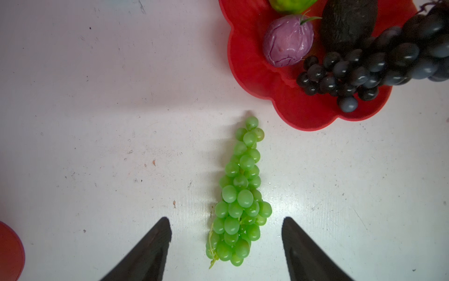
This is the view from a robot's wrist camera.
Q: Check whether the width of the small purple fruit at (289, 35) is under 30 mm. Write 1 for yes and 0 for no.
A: 0
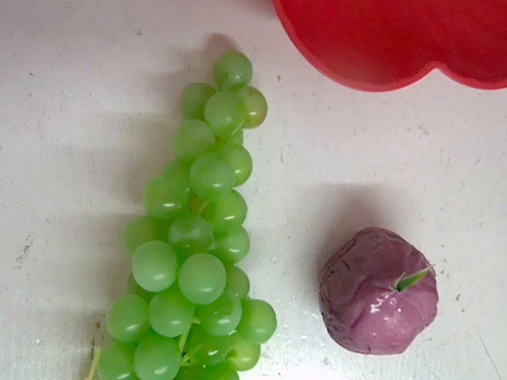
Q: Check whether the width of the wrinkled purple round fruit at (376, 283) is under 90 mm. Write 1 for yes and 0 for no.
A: 1
